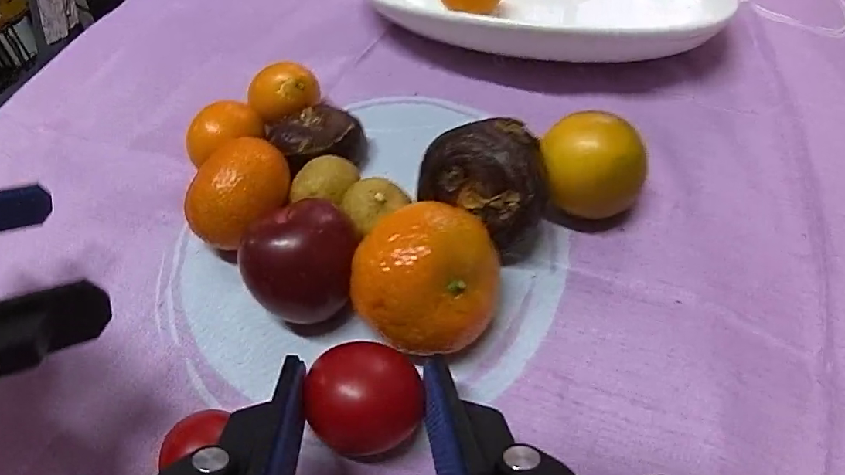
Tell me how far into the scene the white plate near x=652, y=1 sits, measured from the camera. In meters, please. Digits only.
0.241
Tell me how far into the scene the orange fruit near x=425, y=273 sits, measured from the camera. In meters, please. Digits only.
0.118
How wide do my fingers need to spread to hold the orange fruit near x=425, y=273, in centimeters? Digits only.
4.0
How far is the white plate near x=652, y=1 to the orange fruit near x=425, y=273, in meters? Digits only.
0.273
